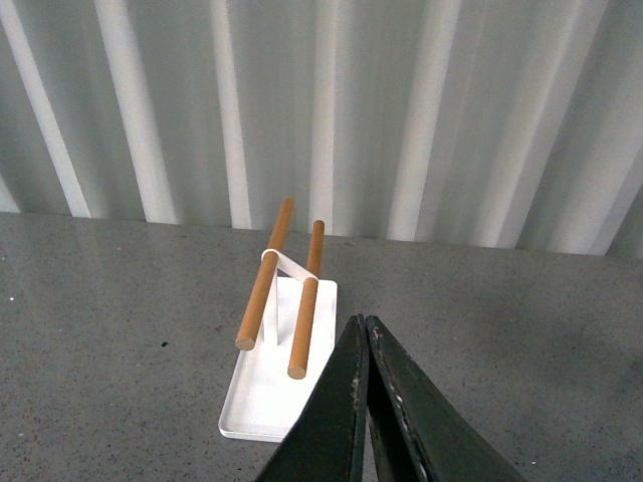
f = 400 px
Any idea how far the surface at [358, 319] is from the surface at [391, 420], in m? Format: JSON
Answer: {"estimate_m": 0.028}
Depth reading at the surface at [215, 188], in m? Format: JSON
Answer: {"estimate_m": 0.676}
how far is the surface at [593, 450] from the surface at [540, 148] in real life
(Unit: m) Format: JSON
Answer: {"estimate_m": 0.403}
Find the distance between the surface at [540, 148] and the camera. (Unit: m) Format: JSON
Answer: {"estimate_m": 0.585}
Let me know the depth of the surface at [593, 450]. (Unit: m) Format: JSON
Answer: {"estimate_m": 0.373}
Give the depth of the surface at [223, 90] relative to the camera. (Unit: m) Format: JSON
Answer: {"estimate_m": 0.568}
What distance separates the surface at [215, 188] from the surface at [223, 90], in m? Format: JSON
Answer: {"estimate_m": 0.168}
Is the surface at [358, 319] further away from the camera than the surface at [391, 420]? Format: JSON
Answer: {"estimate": true}
